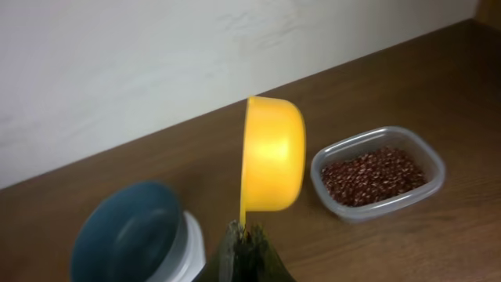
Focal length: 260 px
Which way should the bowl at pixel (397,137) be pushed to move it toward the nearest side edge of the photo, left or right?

Right

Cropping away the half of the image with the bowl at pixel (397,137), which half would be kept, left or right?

Left

